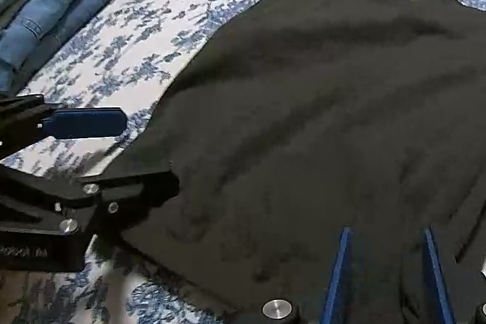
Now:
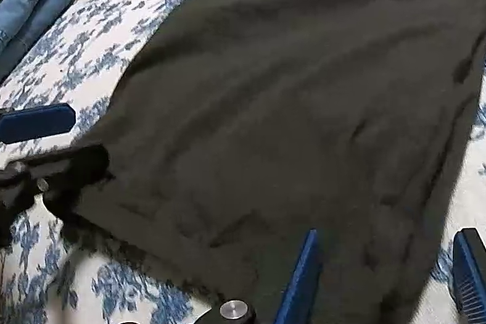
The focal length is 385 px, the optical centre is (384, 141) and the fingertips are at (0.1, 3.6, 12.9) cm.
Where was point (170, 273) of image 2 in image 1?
[210, 302]
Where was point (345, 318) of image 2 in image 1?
out of view
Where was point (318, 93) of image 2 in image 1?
[364, 132]
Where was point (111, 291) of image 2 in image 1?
[146, 313]
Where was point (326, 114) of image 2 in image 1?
[372, 154]
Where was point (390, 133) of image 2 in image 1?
[435, 179]
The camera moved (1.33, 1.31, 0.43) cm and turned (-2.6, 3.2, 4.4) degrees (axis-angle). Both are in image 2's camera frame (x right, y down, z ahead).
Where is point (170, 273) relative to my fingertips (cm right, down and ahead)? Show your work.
Same point in image 1: (210, 302)
Lens distortion: too large to triangulate
Depth by eye ≈ 14.1 cm
Right of the camera ≈ -9.3 cm
Down from the camera ≈ 5.7 cm
From the fingertips = (right, down, depth) − fingertips = (-9.3, 5.7, 14.1) − (0.1, 3.6, 12.9) = (-9.4, 2.1, 1.2) cm
If I closed now, would that point be between the fingertips? no
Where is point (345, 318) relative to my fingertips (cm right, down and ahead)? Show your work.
Same point in image 1: out of view, so can't triangulate
Depth by eye ≈ 11.9 cm
Right of the camera ≈ -1.3 cm
Down from the camera ≈ 5.9 cm
From the fingertips = (right, down, depth) − fingertips = (-1.3, 5.9, 11.9) − (0.1, 3.6, 12.9) = (-1.4, 2.3, -1.0) cm
If I closed now, would that point be between the fingertips? no
